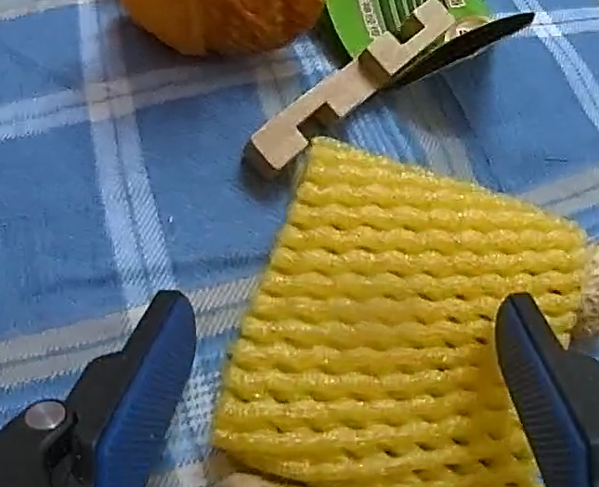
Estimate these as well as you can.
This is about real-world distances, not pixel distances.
Query: How far is point (588, 79) to point (461, 208)? Tell me briefly.
Result: roughly 9.3 cm
Query: How far is point (579, 361) to point (452, 325)? Tell me briefly.
Result: roughly 3.5 cm
Query: How far is point (305, 110) to point (579, 470)? Tell me briefly.
Result: roughly 10.6 cm
